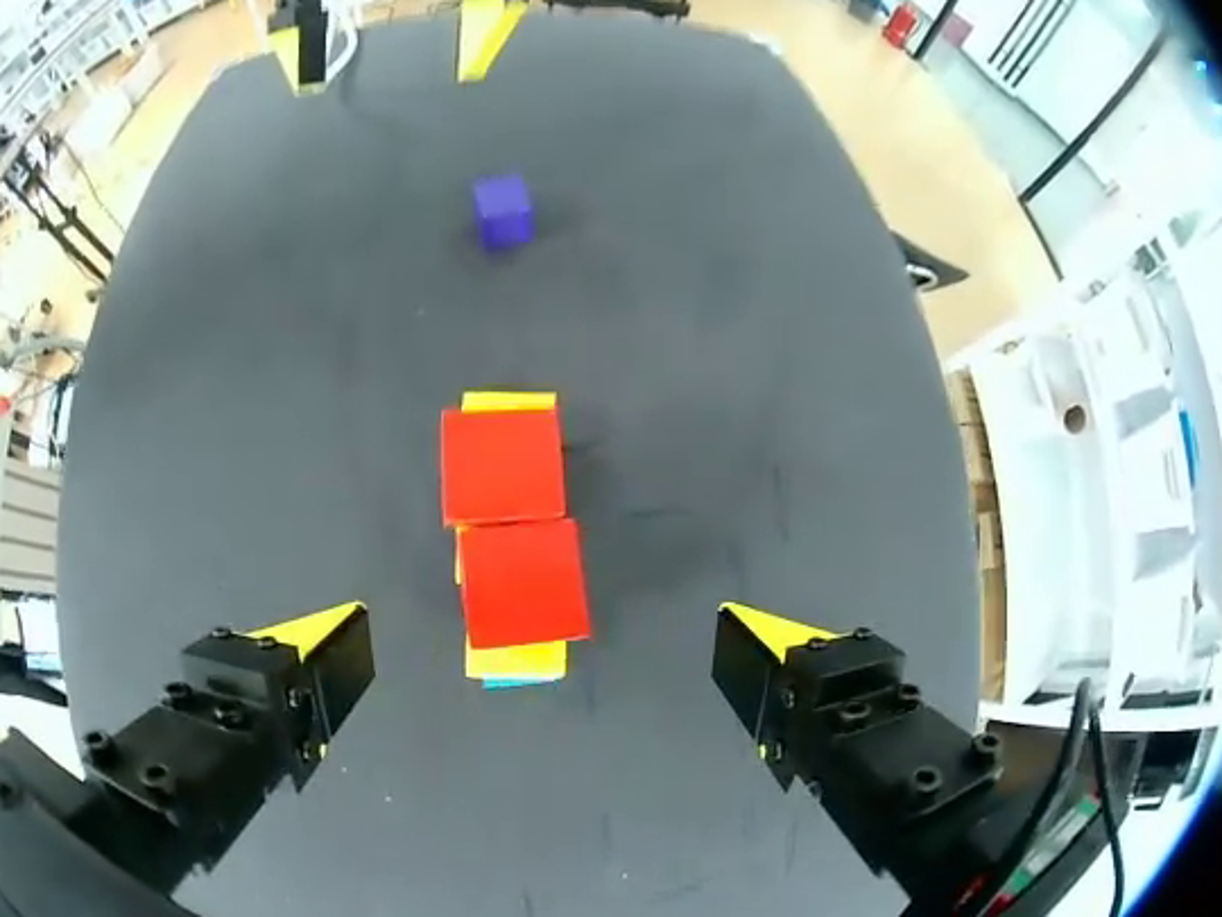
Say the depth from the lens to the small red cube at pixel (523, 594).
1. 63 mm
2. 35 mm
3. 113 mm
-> 3.
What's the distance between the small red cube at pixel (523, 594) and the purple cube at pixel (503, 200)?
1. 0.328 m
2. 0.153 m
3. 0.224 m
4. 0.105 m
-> 3.
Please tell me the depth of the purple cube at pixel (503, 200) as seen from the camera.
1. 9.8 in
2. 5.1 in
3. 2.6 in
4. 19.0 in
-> 1.
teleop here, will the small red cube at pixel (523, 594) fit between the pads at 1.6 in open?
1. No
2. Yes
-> 2.
